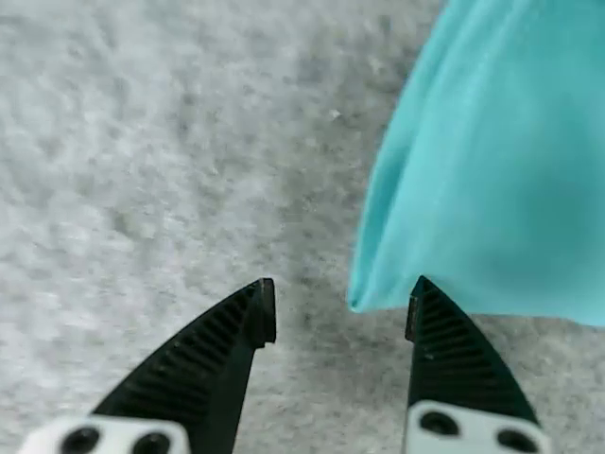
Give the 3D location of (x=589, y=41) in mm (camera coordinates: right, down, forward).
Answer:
(79, -47, 113)

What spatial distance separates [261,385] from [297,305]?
35 millimetres

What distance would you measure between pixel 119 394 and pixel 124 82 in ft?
0.283

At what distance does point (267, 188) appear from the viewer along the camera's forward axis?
13.8 centimetres

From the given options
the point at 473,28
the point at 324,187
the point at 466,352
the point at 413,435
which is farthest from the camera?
the point at 324,187

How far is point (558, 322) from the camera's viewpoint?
15.4cm

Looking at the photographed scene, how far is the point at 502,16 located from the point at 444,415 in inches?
3.90

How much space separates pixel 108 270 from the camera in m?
0.147

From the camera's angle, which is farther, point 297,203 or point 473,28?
point 297,203

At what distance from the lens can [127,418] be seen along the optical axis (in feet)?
0.255

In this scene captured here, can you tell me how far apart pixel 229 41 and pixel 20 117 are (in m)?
0.067

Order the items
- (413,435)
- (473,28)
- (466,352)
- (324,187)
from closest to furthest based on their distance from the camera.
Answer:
(413,435) → (466,352) → (473,28) → (324,187)

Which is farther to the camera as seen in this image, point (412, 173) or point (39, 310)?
point (39, 310)

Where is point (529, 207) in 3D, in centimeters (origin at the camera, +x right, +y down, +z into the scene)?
(7.2, -0.4, 13.0)

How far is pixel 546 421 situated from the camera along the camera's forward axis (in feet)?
0.559

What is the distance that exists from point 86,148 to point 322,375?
0.372 feet

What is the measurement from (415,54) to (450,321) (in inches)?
2.96

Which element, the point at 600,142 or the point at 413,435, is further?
the point at 600,142

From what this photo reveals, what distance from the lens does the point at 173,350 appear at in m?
0.098

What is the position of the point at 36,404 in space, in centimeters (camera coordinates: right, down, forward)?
(-9.8, 7.1, 16.6)

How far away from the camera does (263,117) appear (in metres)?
0.130

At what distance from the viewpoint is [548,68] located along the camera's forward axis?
0.117 meters

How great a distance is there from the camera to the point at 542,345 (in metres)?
0.158
